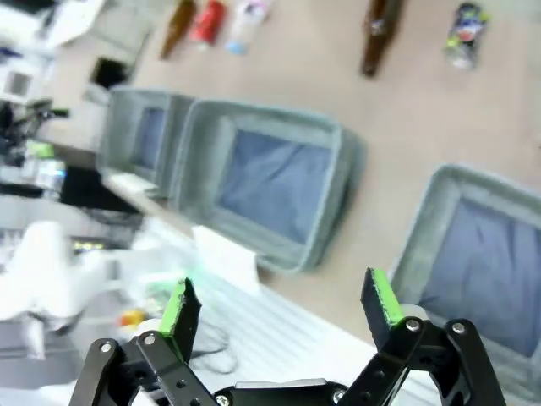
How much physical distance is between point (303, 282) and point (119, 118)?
1.872 feet

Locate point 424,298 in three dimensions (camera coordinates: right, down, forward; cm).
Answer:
(20.3, 12.1, 37.0)

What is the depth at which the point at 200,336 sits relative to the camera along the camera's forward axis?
0.715m

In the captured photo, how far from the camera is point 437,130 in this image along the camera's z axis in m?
0.389

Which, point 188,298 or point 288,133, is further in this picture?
point 288,133

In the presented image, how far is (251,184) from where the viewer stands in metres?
0.533

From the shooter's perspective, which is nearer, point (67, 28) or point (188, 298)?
point (188, 298)

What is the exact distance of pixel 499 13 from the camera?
0.340 m

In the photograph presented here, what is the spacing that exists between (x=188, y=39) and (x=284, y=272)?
654 millimetres

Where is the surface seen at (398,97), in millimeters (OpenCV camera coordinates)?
(189, -169, 422)

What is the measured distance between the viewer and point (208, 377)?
0.695 m

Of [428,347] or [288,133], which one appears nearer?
[428,347]

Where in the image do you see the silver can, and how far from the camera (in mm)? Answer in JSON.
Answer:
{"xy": [464, 23], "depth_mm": 343}

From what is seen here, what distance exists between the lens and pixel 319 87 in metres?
0.491

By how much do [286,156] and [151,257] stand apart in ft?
1.684

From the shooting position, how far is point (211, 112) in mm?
514

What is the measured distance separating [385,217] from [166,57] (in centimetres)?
70.2

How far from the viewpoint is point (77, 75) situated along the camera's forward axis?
1.409m
